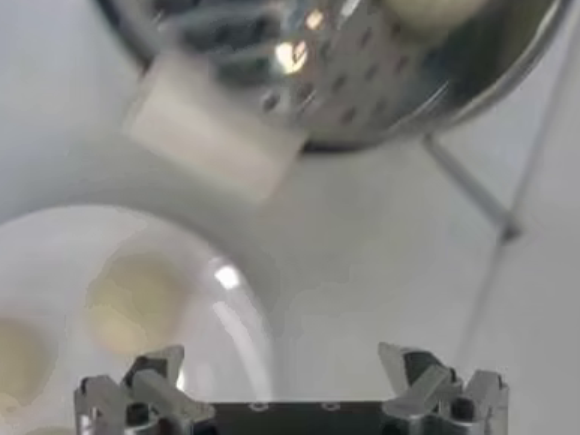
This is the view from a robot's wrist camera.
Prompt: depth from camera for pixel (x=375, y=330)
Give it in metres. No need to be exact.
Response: Approximately 0.50 metres

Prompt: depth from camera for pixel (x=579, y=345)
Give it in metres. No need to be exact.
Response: Approximately 0.58 metres

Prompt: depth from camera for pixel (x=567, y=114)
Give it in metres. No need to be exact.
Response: Approximately 0.56 metres

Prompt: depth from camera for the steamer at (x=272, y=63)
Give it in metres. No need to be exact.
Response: Approximately 0.31 metres

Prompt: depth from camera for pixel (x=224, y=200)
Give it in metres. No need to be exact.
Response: Approximately 0.44 metres

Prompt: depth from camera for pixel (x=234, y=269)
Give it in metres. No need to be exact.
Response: Approximately 0.44 metres

